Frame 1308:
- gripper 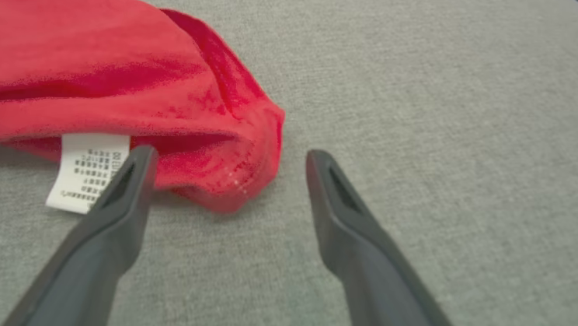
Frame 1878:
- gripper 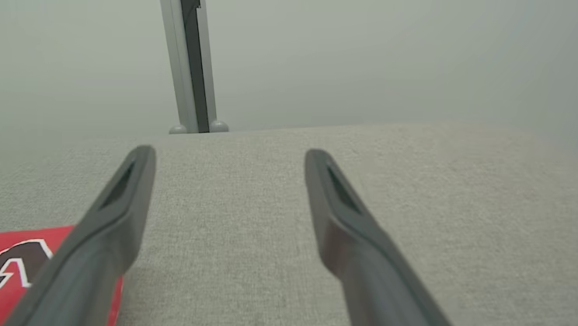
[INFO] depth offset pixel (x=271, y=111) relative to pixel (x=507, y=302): 20.7 inches
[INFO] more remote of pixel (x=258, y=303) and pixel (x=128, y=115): pixel (x=128, y=115)
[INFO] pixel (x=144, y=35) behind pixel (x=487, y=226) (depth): 14.0 inches
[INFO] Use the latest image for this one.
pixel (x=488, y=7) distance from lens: 27.3 inches
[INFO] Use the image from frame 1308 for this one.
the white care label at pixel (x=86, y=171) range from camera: 4.8 inches
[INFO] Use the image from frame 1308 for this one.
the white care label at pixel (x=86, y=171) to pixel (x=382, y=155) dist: 4.4 inches
